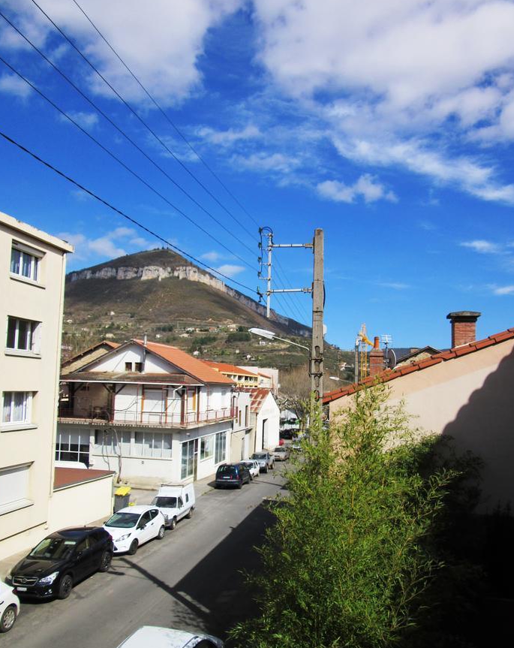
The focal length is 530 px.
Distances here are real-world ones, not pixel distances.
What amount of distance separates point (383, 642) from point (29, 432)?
14.9m

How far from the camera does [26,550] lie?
17.1 metres

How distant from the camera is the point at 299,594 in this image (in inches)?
230

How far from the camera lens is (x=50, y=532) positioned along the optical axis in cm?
1841

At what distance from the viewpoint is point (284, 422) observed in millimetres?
72718

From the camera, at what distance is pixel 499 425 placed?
34.9 feet

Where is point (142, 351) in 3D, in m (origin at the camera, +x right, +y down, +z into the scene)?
(-6.90, 1.64, 31.62)

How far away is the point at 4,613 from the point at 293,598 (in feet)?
29.7

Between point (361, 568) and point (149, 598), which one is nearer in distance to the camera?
point (361, 568)

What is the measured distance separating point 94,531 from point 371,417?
12.0 m

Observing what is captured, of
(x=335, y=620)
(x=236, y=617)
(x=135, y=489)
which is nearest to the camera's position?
(x=335, y=620)

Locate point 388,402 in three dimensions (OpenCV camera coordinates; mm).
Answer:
(2922, 1741, 11656)

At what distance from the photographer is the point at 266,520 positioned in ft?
75.6

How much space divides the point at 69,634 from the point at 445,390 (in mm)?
9995

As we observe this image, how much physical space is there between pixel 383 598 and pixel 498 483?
590 cm

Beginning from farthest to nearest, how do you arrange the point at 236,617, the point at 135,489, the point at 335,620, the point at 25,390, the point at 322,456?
1. the point at 135,489
2. the point at 25,390
3. the point at 236,617
4. the point at 322,456
5. the point at 335,620

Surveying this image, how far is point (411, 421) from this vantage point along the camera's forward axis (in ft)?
36.8

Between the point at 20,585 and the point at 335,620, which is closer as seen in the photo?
the point at 335,620

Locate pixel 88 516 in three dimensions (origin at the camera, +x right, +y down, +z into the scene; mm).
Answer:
(-6746, 7748, 21073)

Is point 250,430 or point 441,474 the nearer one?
point 441,474

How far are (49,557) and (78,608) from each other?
1759 millimetres

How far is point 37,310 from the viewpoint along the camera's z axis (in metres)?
18.2

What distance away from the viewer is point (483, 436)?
10.7 m
